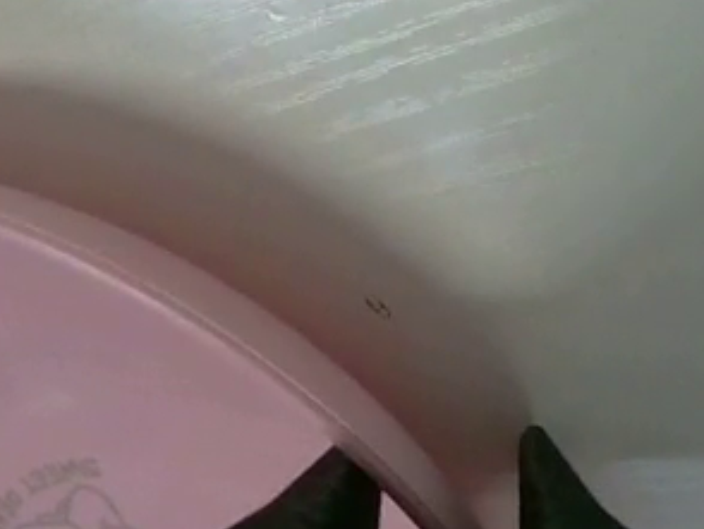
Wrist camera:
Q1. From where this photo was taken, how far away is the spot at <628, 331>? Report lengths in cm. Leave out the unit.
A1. 12.5

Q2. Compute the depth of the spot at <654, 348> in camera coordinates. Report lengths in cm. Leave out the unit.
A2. 12.5

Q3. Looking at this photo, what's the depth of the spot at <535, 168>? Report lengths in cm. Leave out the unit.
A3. 11.9

